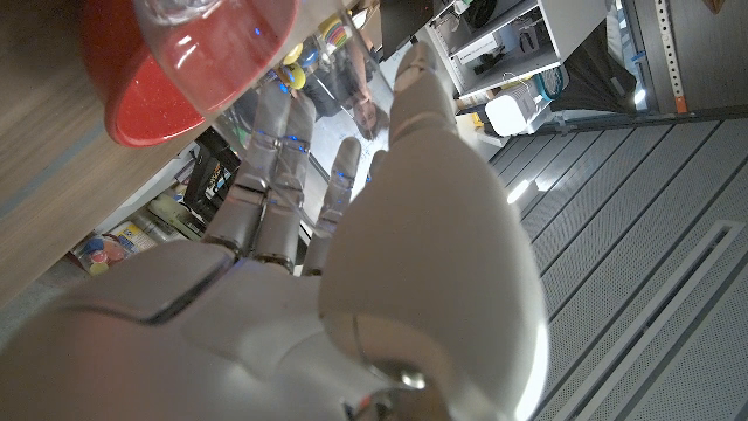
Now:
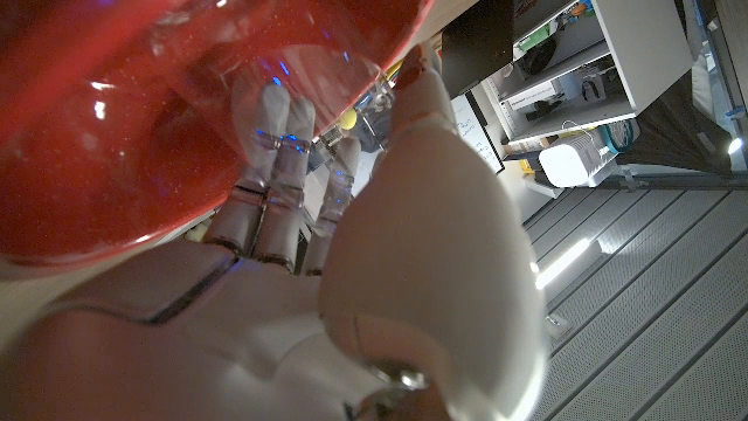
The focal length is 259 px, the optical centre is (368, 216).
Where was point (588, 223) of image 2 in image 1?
[530, 167]
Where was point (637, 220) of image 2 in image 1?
[567, 160]
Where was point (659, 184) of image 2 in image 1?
[585, 126]
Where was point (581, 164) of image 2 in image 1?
[520, 112]
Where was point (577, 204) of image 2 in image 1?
[521, 151]
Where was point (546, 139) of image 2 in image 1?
[491, 91]
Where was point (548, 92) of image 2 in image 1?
[491, 45]
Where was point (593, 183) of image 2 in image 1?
[531, 129]
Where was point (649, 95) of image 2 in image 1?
[571, 44]
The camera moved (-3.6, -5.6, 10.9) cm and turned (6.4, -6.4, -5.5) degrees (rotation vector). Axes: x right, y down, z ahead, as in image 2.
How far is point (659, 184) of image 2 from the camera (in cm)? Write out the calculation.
Match in image 1: (585, 126)
Lens distortion: small
Corrected for the turn = (585, 126) rotated by (-6.4, 6.4, 5.5) degrees = (639, 173)
Shift in x = 639 − 659 = -20 px
Pixels from centre = 639 − 368 = 271 px
Depth = (focal length × move right − pixels from centre × move ahead) ÷ shift = (259 × (-3.6) − 271 × 10.9) ÷ (-20) = (-932.4 − 2953.9) ÷ (-20) = -3886.3 ÷ (-20) = 194.3 cm
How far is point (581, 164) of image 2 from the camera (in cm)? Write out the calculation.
Match in image 1: (520, 112)
Lens distortion: small, but non-square pixels can throw off triangulation
Depth by eye ≈ 169.9 cm
